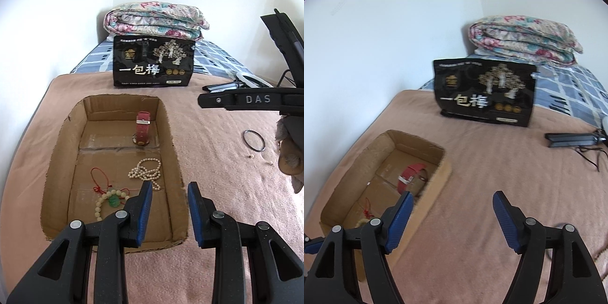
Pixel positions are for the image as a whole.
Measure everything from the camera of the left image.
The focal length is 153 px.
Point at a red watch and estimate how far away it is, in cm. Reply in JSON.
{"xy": [143, 127], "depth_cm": 23.5}
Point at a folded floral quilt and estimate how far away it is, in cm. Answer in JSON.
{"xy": [156, 18], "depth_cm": 75.7}
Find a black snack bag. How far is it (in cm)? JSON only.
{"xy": [153, 61], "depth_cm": 37.7}
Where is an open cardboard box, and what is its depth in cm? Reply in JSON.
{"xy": [52, 161], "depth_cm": 16.6}
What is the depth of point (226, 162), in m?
0.29
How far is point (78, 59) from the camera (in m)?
0.56
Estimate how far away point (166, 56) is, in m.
0.38
